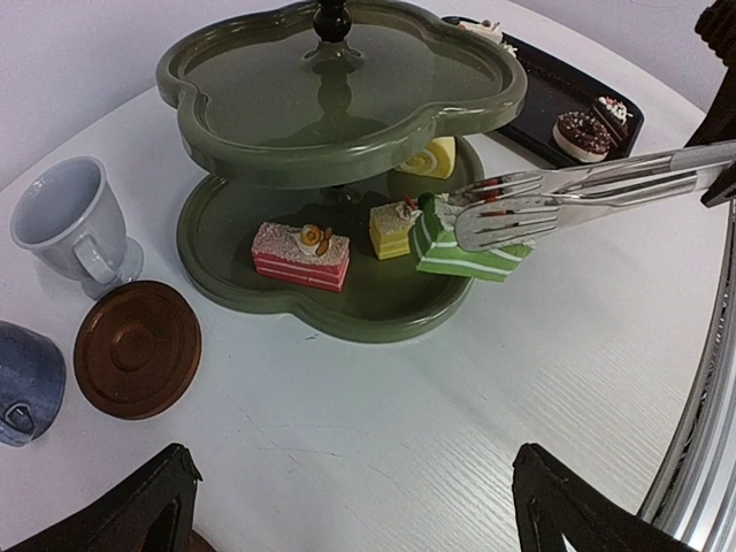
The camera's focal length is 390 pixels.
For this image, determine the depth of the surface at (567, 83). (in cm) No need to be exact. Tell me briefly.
Around 48 centimetres.
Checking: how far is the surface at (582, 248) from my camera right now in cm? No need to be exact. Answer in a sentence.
That's 32 centimetres.
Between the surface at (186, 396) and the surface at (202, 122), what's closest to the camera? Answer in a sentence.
It's the surface at (202, 122).
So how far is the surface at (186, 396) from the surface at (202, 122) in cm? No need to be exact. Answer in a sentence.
It's about 18 centimetres.
